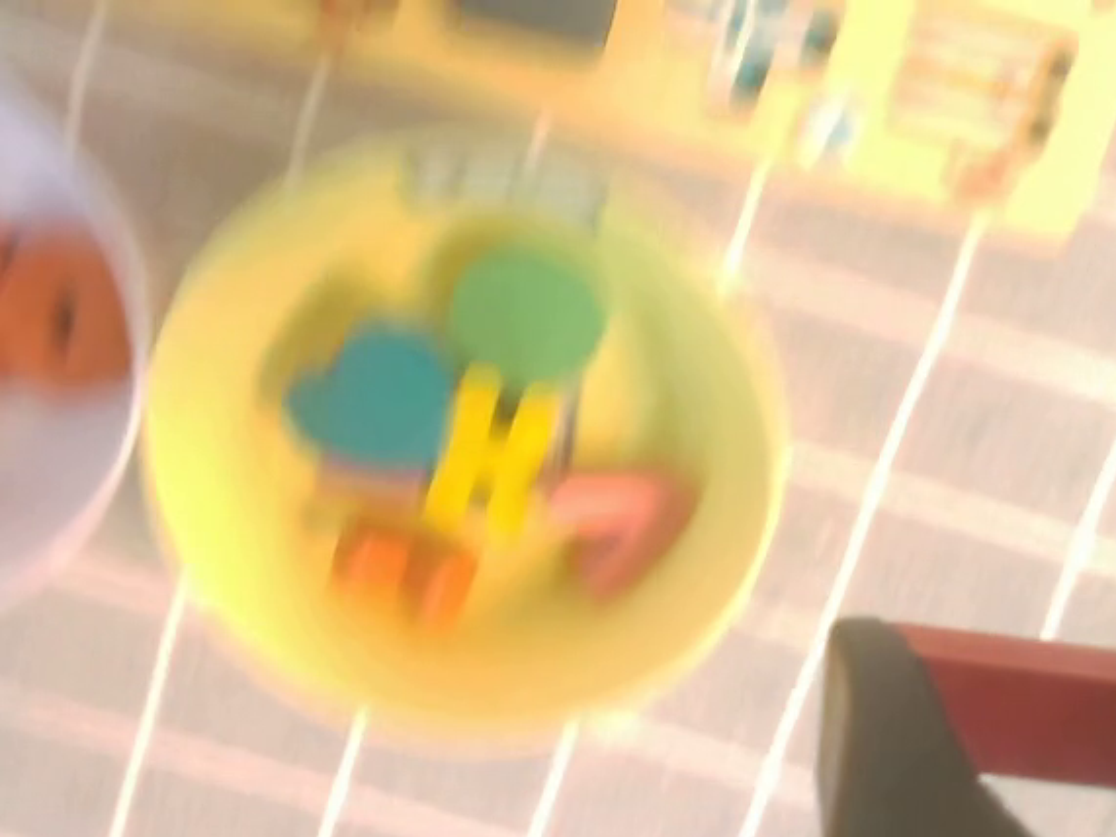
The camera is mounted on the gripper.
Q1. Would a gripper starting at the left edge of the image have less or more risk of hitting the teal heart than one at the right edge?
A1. more

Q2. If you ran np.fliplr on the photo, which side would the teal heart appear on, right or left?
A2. right

